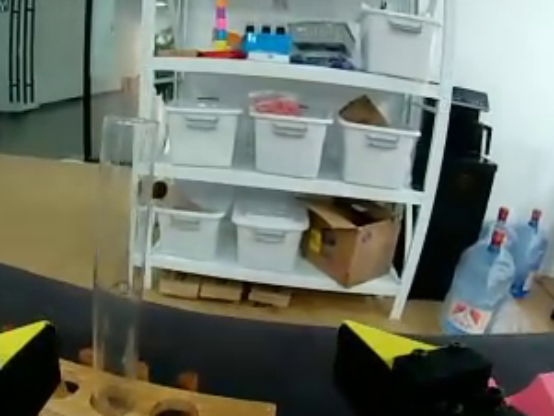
How far into the scene is the surface at 302,278, counting from the camera, in metres?
Answer: Around 1.58 m.
how far is it the surface at 232,284 to the surface at 494,225
Report lengths in metres.
Answer: Straight line: 1.26 m.
Quick one: depth of the surface at 494,225, in metres?
Answer: 1.66 m or so.
Which of the surface at 232,284 and the surface at 177,405 is the camera farther from?
Answer: It's the surface at 232,284.
What distance is the surface at 332,17 from the camera at, in metres?
Answer: Approximately 1.69 m.
How far does the surface at 451,218 lie from the point of view of this shot, in metres?
Answer: I'd say 1.64 m.
please estimate depth for the surface at 225,273
Report lengths in metres.
Answer: Around 1.58 m.
Can you estimate how far the surface at 451,218 is from the surface at 177,405, in metres?
Answer: Just about 1.70 m.
